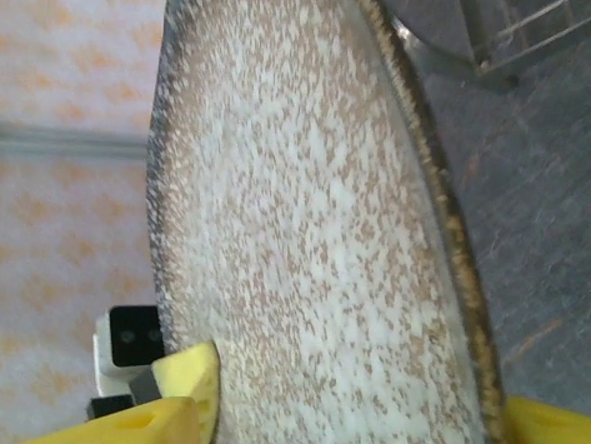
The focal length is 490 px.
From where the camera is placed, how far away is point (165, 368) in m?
0.254

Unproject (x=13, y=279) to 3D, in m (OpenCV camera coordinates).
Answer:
(-0.429, 0.088, 0.779)

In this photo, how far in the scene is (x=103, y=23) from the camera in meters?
0.672

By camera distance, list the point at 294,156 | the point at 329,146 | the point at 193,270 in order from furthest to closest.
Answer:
the point at 193,270, the point at 294,156, the point at 329,146

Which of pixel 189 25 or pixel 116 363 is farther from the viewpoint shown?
pixel 116 363

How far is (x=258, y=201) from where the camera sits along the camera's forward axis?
17.4cm

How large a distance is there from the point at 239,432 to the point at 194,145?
13.4 centimetres

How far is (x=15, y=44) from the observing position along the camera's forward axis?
677mm

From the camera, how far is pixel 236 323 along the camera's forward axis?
214 mm

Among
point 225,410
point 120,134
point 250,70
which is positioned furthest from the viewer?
point 120,134

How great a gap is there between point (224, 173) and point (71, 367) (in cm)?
69.6

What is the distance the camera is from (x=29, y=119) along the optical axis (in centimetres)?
83.4

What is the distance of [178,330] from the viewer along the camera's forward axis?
30.0 cm

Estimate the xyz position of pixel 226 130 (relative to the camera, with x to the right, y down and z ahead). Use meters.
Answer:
(-0.026, -0.036, 0.195)

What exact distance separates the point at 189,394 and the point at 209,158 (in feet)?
0.373

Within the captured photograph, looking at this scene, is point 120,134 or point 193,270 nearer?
point 193,270

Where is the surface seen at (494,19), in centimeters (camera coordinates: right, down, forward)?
(17.2, -17.5, 41.1)

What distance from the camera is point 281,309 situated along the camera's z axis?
16.6 cm

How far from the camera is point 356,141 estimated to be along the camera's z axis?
0.107 meters

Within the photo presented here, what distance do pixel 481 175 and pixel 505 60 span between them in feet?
0.364

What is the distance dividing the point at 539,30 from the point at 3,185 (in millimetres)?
802

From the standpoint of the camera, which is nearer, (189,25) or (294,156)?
(294,156)

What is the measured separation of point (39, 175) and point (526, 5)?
78.3cm
